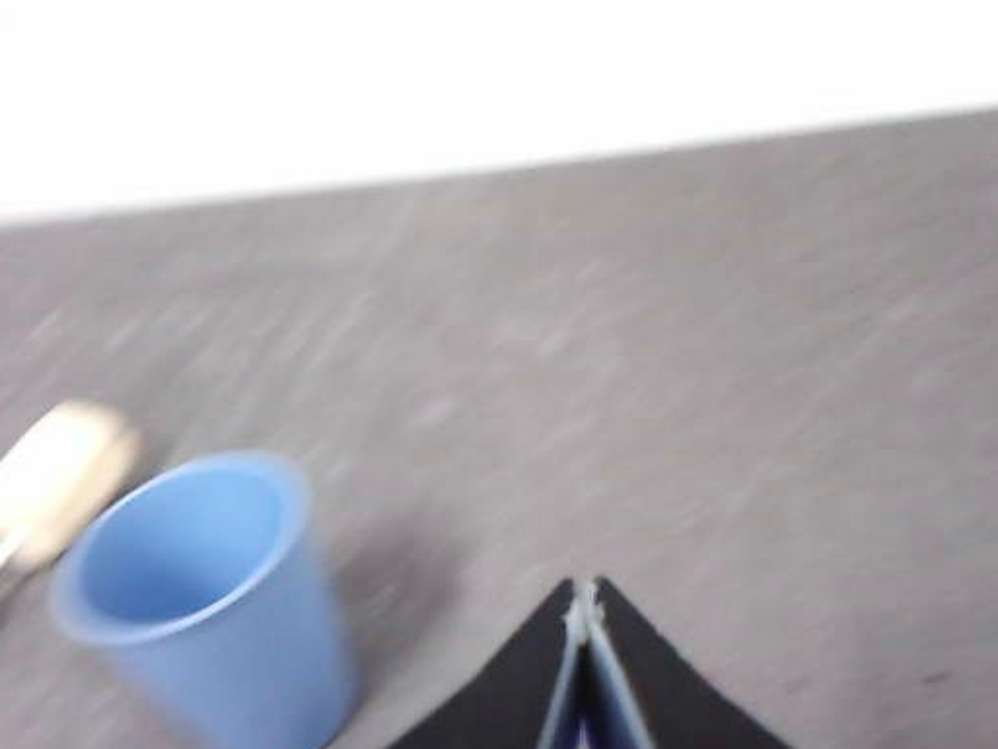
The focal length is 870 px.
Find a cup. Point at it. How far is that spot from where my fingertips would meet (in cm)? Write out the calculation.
Where the fingertips would meet: at (584, 600), depth ≈ 13.4 cm
Cup: at (195, 588), depth ≈ 35.5 cm
Forward = object depth - fingertip depth = 35.5 - 13.4 = 22.1 cm
Right of the fingertips ≈ -15.7 cm
Down from the fingertips ≈ 3.8 cm
Straight-line distance = √(forward² + right² + down²) = √(22.1² + (-15.7)² + 3.8²) = 27.4 cm
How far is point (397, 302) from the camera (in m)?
0.618
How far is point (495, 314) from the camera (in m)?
0.589
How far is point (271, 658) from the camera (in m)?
0.312
